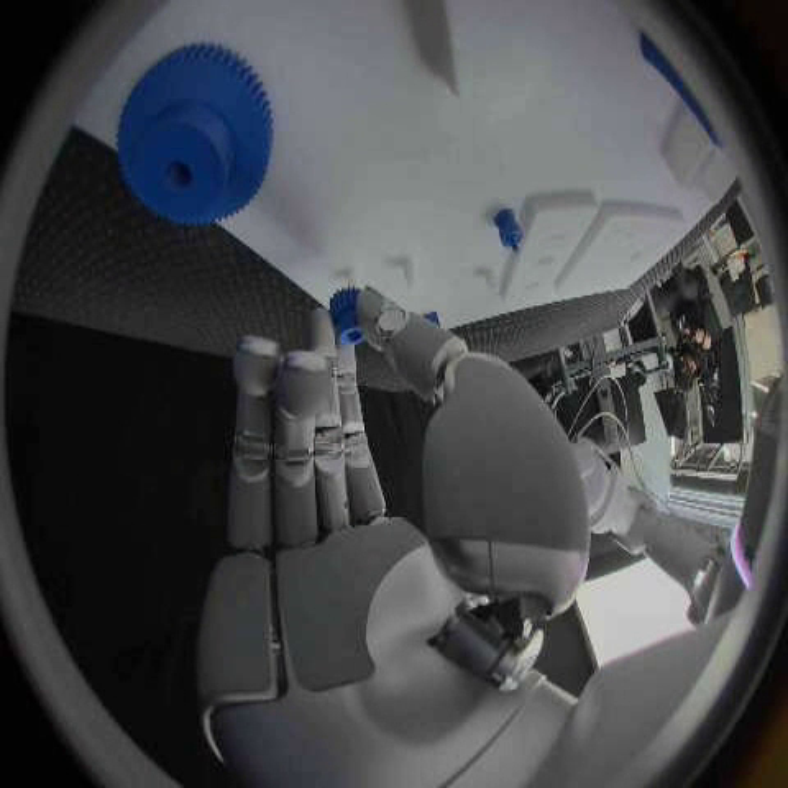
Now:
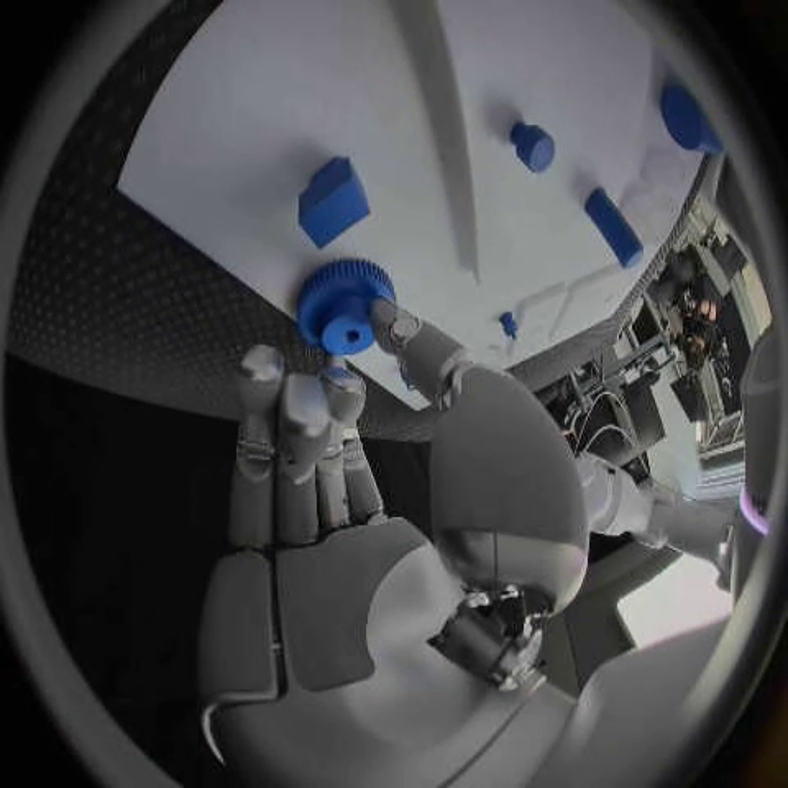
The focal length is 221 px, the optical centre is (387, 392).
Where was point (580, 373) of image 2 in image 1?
[567, 353]
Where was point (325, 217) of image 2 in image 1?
moved
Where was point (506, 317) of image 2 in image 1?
[506, 218]
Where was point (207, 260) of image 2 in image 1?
moved
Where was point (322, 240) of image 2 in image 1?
moved
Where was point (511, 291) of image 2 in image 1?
[517, 168]
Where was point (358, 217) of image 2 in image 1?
moved
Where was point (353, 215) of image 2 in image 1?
moved
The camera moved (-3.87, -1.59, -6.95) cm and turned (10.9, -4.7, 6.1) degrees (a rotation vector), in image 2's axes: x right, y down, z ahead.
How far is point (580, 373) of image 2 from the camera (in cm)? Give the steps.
In image 1: (567, 353)
Lens distortion: too large to triangulate
Depth by eye ≈ 124.4 cm
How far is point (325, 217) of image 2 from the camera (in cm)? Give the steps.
In image 1: it moved, so can't triangulate
Depth by eye ≈ 6.0 cm
